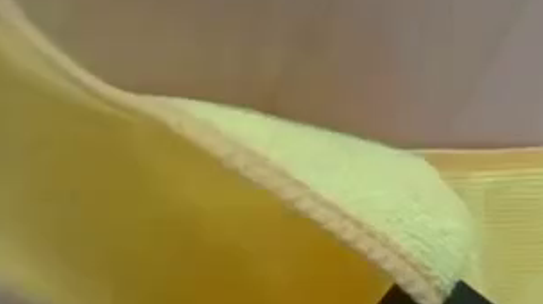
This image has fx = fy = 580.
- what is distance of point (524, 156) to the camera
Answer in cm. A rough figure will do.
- About 16 centimetres
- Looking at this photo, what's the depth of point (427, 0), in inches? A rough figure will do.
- About 5 inches
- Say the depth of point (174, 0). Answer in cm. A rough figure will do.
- About 13 centimetres
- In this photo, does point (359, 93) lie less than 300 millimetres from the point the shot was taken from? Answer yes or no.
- Yes
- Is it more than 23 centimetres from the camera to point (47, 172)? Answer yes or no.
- No
